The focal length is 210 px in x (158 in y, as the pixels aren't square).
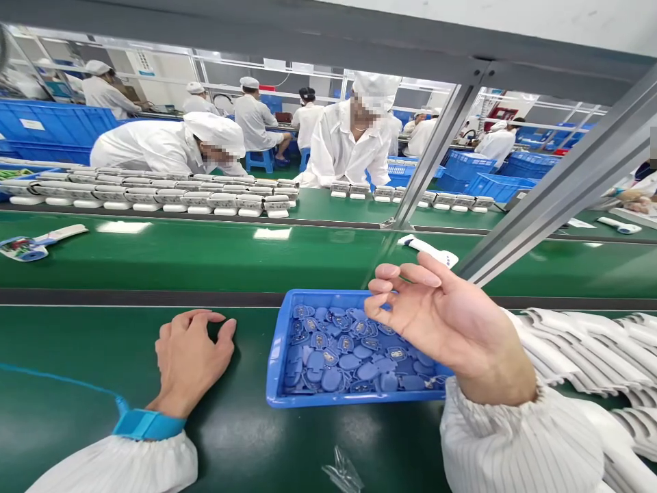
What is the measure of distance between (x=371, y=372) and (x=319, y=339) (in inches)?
3.62

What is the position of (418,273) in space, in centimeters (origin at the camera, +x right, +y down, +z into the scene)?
(8.2, 3.3, 19.2)

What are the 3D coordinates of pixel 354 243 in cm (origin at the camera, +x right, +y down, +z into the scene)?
(21.2, -3.4, 170.3)

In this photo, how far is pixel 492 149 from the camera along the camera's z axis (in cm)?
305.1

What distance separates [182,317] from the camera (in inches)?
13.17

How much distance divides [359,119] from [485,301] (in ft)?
3.65

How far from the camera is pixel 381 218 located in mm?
948

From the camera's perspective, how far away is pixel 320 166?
1.08 meters

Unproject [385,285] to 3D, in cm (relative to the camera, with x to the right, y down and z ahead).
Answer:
(5.2, 4.7, 19.3)

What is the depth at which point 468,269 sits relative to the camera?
13.22 inches

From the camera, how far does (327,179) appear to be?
114.0 cm

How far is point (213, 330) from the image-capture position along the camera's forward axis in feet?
1.15

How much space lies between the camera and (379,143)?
1.06 m

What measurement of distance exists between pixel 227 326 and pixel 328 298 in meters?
0.17

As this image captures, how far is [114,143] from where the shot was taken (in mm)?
1007
